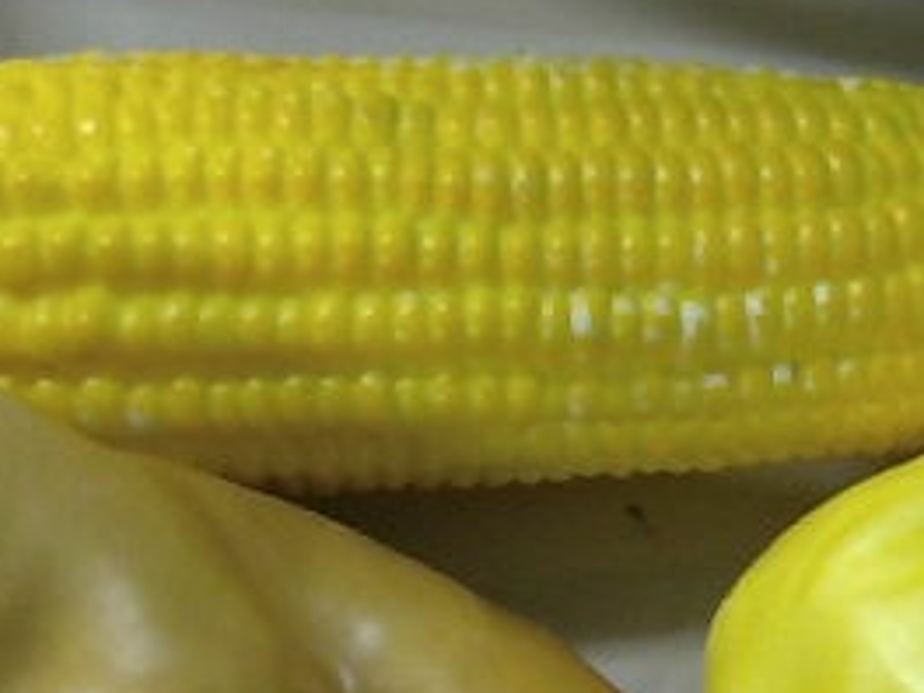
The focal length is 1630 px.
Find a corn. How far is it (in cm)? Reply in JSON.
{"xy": [316, 271], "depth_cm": 16.9}
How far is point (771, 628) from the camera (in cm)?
17.4
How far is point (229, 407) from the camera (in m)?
0.171
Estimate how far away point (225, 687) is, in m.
0.148
